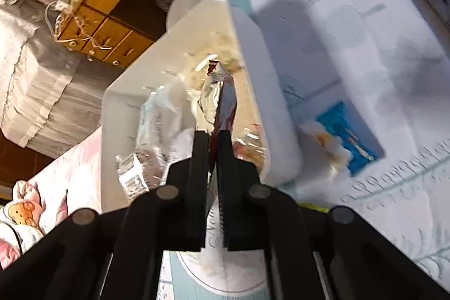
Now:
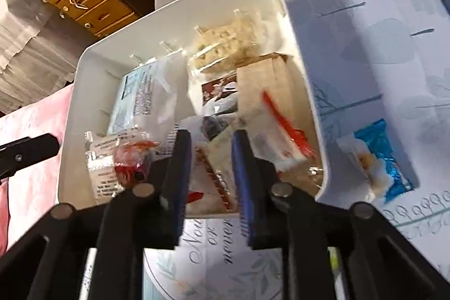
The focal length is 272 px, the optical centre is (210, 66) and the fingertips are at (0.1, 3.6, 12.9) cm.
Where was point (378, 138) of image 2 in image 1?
[332, 117]
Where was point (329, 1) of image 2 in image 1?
[289, 4]
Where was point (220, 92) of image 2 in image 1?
[211, 104]
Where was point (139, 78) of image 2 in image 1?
[151, 105]
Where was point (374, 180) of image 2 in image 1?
[334, 157]
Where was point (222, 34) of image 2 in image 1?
[205, 56]
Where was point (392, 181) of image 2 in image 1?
[350, 155]
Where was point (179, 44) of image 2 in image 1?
[177, 70]
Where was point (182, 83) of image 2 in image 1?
[184, 102]
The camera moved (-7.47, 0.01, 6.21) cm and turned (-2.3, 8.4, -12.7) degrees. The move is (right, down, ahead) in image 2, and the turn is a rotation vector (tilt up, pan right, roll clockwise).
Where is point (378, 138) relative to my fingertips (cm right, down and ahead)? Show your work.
Same point in image 1: (332, 117)
Lens distortion: too large to triangulate
Depth ≈ 19.9 cm
Right of the camera ≈ 14.7 cm
Down from the camera ≈ 6.3 cm
Offset = (right, down, depth) − fingertips = (14.7, 6.3, 19.9) − (0.1, 3.6, 12.9) = (14.6, 2.7, 7.0) cm
Between the fingers? no
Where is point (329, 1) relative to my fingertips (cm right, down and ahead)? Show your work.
Same point in image 1: (289, 4)
Lens distortion: too large to triangulate
Depth ≈ 31.0 cm
Right of the camera ≈ 14.9 cm
Down from the camera ≈ -8.1 cm
Offset = (right, down, depth) − fingertips = (14.9, -8.1, 31.0) − (0.1, 3.6, 12.9) = (14.8, -11.7, 18.1) cm
Between the fingers? no
